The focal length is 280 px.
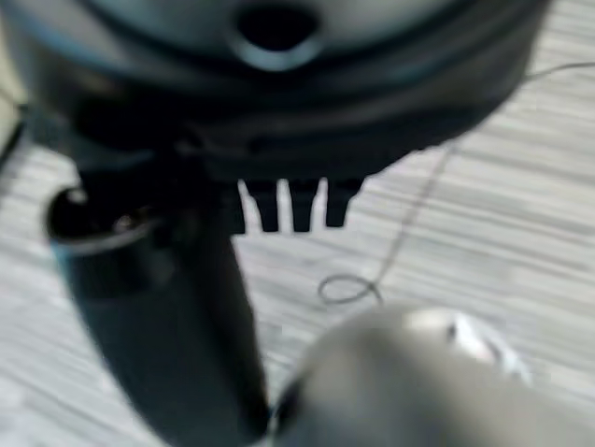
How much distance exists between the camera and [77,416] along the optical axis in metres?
0.694

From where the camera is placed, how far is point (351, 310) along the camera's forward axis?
26.21 inches

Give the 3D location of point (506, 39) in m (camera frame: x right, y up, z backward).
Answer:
(0.036, 0.032, -0.050)

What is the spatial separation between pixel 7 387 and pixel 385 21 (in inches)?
46.73

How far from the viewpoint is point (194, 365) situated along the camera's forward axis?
0.206 ft

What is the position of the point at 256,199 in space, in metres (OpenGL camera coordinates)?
(-0.018, 0.010, -0.121)

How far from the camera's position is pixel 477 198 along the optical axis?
2.348 feet

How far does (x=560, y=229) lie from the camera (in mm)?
667

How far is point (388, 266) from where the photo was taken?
2.258 feet

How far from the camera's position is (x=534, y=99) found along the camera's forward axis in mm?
768

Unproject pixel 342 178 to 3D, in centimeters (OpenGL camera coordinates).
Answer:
(1.1, 1.1, -7.1)

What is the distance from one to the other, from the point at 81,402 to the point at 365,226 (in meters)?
0.858

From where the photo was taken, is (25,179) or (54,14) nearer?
(54,14)

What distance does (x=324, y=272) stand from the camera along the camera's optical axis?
2.303 ft

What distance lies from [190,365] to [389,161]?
66 millimetres

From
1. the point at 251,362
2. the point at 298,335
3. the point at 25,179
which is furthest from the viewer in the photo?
the point at 25,179

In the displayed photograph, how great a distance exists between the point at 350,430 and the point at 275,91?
15.6cm

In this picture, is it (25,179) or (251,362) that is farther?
(25,179)

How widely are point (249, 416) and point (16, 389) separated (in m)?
1.086

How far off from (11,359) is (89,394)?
11.24 inches

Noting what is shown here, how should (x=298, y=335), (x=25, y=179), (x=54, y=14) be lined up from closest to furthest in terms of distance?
(x=54, y=14), (x=298, y=335), (x=25, y=179)

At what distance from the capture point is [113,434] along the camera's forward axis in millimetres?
667

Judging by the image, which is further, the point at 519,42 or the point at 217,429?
the point at 217,429
